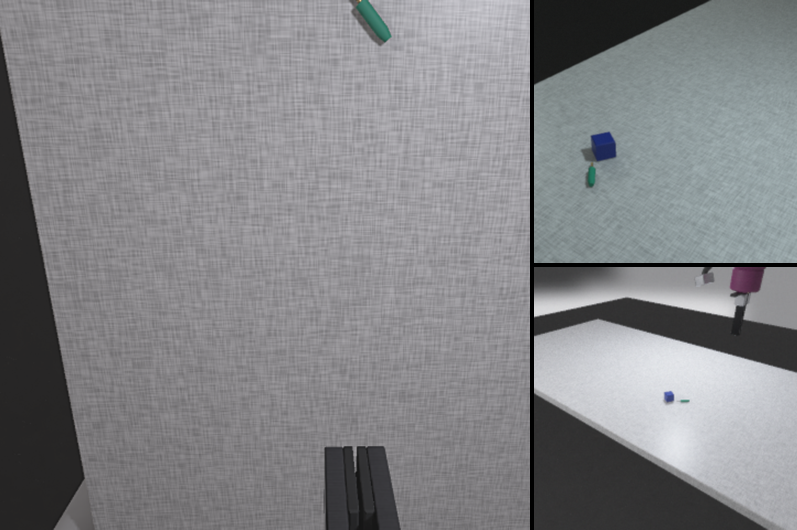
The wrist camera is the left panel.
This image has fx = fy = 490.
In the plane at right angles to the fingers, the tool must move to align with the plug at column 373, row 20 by 3 centimeters right and 15 centimeters up.
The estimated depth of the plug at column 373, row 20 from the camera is 35 centimeters.
